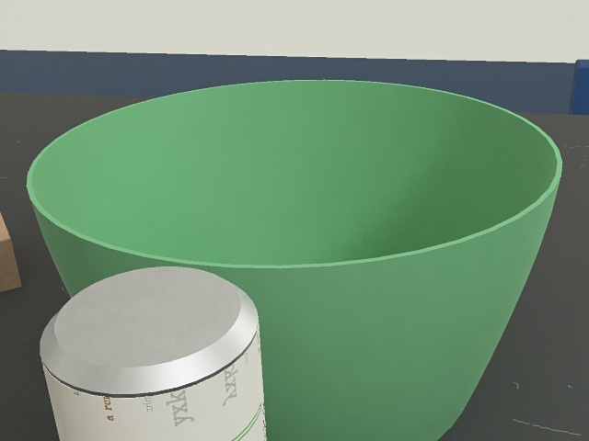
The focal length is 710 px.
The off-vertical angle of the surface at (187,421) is 0°.
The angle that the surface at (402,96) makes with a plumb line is 6°.
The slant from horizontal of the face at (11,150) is 0°.
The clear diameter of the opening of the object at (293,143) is 22.9cm.
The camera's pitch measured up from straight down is 65°.
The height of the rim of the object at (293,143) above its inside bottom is 11.5cm.
